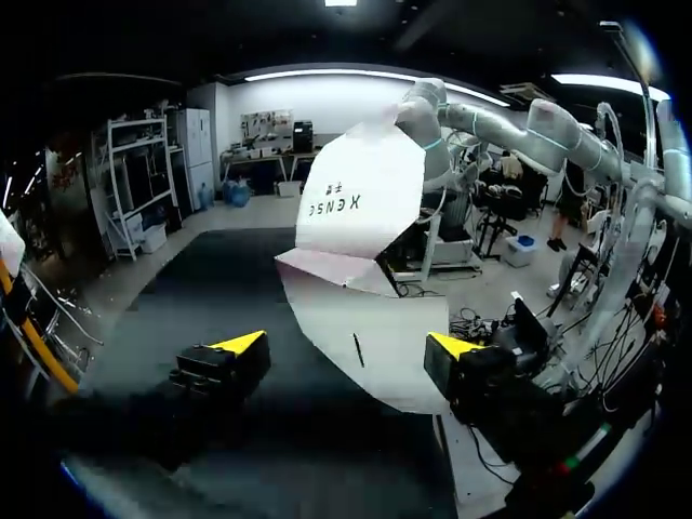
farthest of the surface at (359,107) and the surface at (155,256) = The surface at (359,107)
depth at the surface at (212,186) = 3.82 meters
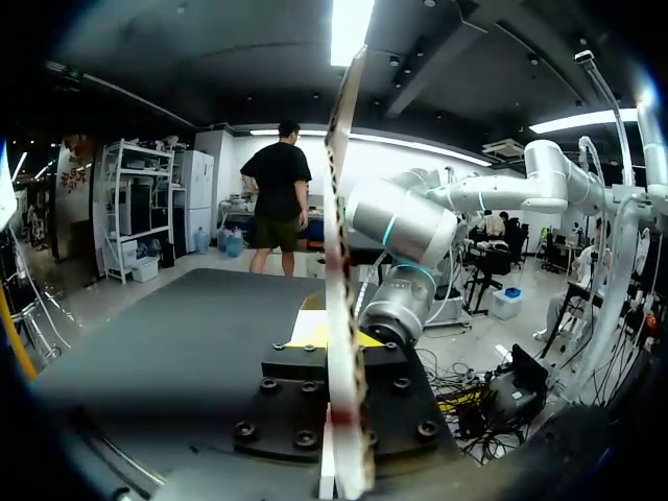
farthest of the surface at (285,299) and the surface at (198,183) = The surface at (198,183)
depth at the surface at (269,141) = 4.71 meters
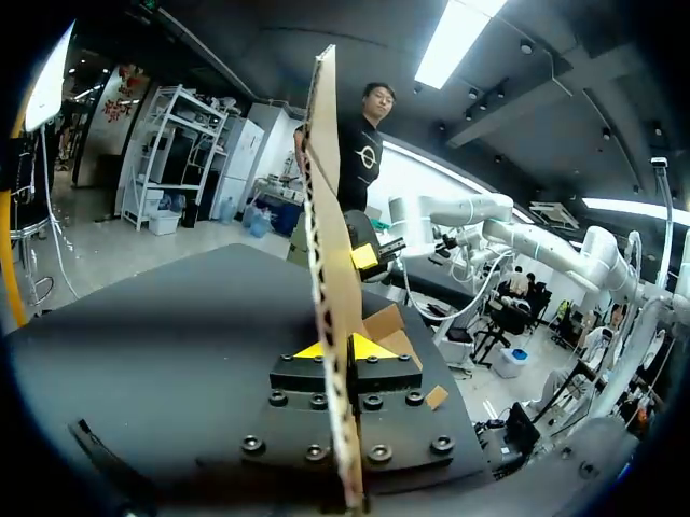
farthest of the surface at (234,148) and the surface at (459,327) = The surface at (234,148)
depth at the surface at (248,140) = 3.61 meters
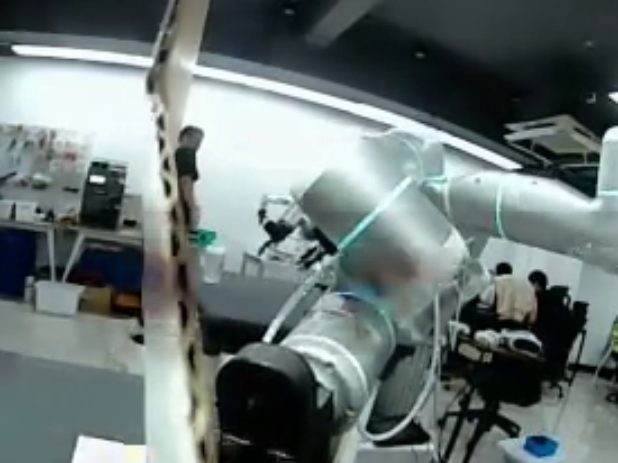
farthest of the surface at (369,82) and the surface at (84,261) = The surface at (369,82)
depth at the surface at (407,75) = 5.31 meters
